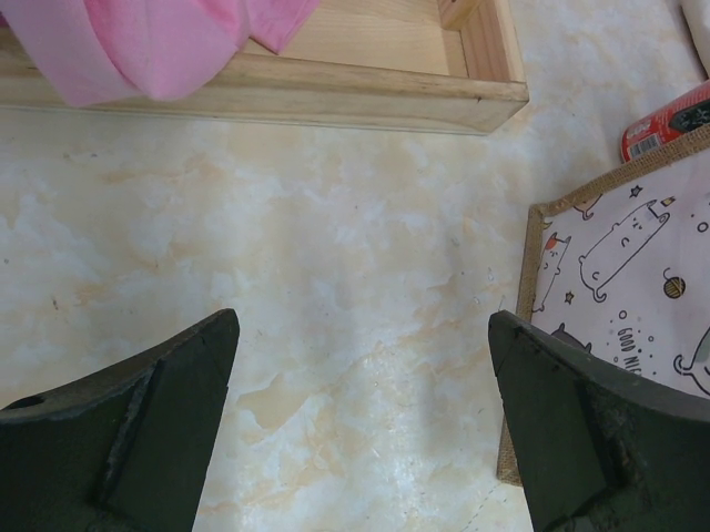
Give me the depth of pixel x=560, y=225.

Approximately 33.9 cm.

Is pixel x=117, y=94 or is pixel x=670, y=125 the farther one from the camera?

Pixel x=670, y=125.

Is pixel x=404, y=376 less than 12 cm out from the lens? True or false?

False.

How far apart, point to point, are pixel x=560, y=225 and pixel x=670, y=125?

Approximately 14.3 cm.

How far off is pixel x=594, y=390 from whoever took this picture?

Approximately 8.0 cm.

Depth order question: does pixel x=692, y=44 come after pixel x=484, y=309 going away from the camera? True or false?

True.

